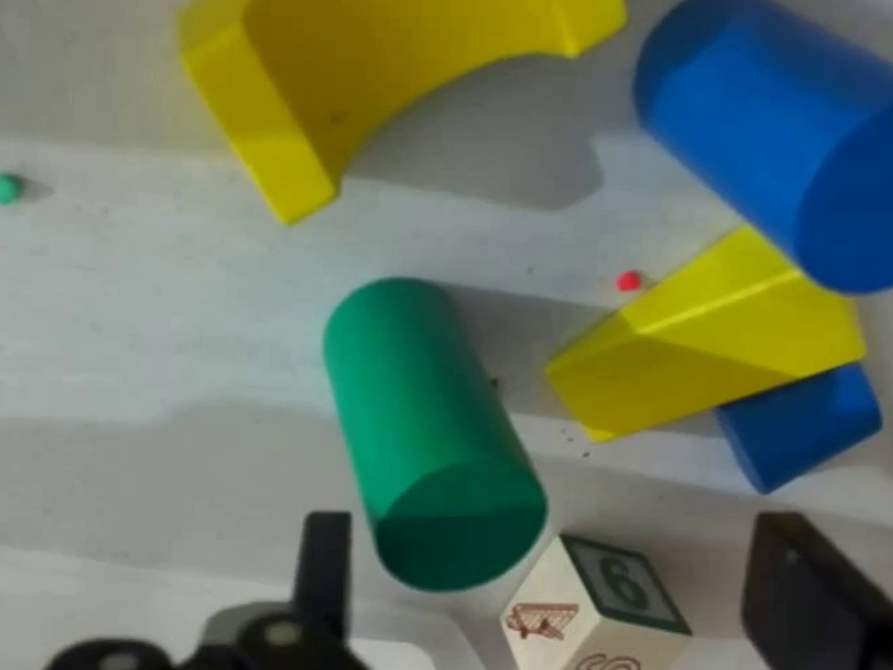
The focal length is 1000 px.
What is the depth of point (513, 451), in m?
0.158
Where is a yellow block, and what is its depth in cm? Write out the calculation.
Pixel: (706, 333)
Edges: (676, 270), (721, 404)
Size in the image = √((721 − 676)² + (404 − 270)²) = 141 px
True size ≈ 3.1 cm
Distance from the camera = focal length × true size / size in the image = 1000 × 3.1 / 141 = 22.0 cm
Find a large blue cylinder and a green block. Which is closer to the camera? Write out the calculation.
Large blue cylinder: pixel (812, 137), depth ≈ 13.6 cm
Green block: pixel (438, 435), depth ≈ 15.6 cm
Depths: 13.6 < 15.6
Closer to the camera: large blue cylinder
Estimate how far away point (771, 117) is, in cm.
14.4
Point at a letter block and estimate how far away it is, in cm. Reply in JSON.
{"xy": [596, 627], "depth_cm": 22.6}
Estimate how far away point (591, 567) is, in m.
0.241
